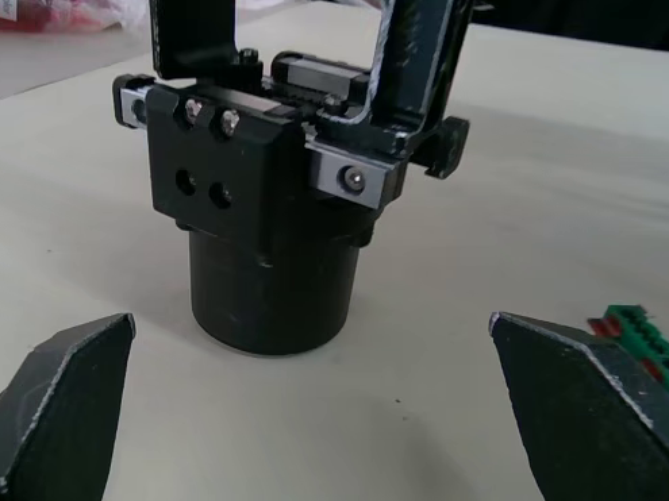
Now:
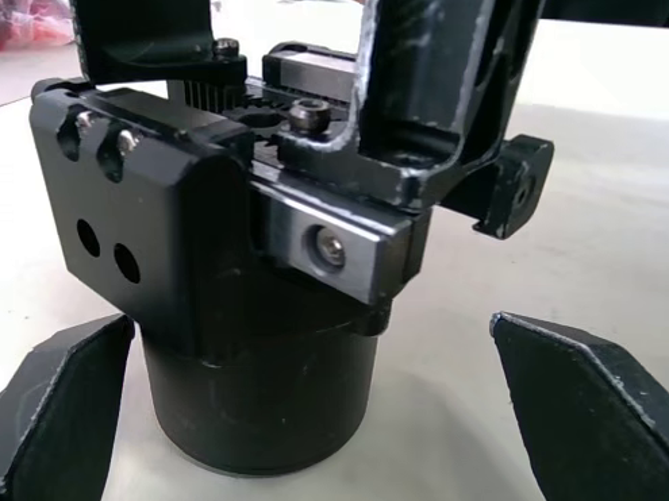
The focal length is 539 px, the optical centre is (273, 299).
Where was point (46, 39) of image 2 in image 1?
[82, 25]
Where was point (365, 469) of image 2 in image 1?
[331, 354]
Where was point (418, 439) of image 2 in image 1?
[372, 339]
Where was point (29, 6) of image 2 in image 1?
out of view
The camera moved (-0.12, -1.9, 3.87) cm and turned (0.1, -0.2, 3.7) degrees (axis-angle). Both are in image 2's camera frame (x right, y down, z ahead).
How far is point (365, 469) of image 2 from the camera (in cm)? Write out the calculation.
Match in image 1: (331, 354)
Lens distortion: small
Without the rotation = (331, 354) rotated by (-0.1, 0.2, -3.7) degrees = (336, 351)
Parallax in y = 351 − 469 = -118 px
Pixels from centre = 351 − 299 = 52 px
Depth = (focal length × move down − pixels from centre × move ahead) / parallax = (539 × (-1.9) − 52 × 3.87) / (-118) = (-1024.1 − 201.24) / (-118) = -1225.34 / (-118) = 10.4 cm
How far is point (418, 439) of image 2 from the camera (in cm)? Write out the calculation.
Match in image 1: (372, 339)
Lens distortion: small
Without the rotation = (372, 339) rotated by (-0.1, 0.2, -3.7) degrees = (376, 333)
Parallax in y = 333 − 439 = -106 px
Pixels from centre = 333 − 299 = 34 px
Depth = (focal length × move down − pixels from centre × move ahead) / parallax = (539 × (-1.9) − 34 × 3.87) / (-106) = (-1024.1 − 131.58) / (-106) = -1155.68 / (-106) = 10.9 cm
